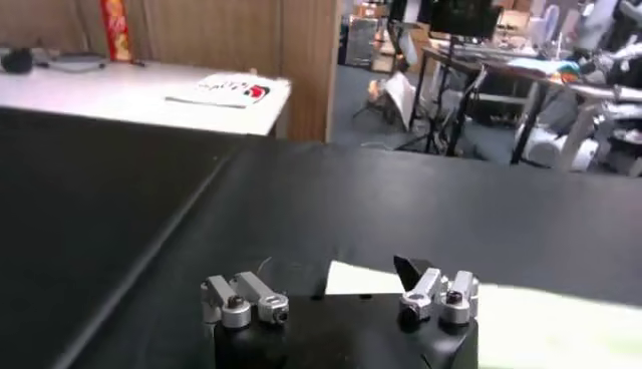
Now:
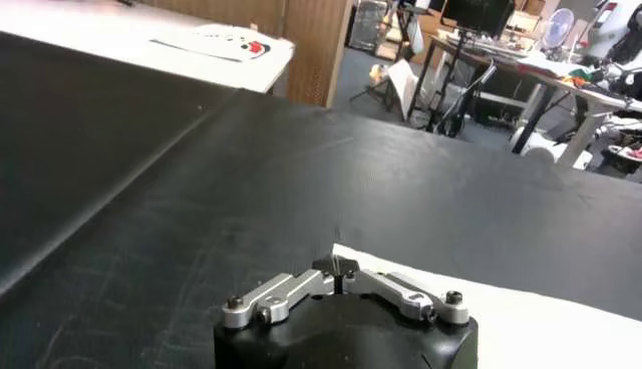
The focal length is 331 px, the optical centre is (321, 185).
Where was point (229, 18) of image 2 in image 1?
[231, 64]
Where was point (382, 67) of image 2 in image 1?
[380, 82]
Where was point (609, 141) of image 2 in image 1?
[614, 126]
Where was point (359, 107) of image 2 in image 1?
[362, 123]
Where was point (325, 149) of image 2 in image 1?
[324, 181]
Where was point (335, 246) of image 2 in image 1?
[332, 263]
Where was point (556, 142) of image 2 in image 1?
[557, 136]
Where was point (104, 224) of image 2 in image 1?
[157, 265]
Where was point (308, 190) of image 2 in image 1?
[311, 219]
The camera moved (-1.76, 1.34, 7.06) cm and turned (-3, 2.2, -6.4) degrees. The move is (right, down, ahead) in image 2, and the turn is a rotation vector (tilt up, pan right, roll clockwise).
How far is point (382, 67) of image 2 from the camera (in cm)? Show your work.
Match in image 1: (380, 82)
Lens distortion: small
Without the rotation = (380, 82) rotated by (3, -2.2, 6.4) degrees = (380, 70)
Disparity in y = 70 − 67 = 3 px, too small to triangulate
Depth ≈ 396.5 cm
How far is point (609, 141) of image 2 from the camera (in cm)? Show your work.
Match in image 1: (614, 126)
Lens distortion: small
Without the rotation = (614, 126) rotated by (3, -2.2, 6.4) degrees = (600, 142)
Disparity in x = 600 − 609 = -9 px, too small to triangulate
Depth ≈ 283.7 cm
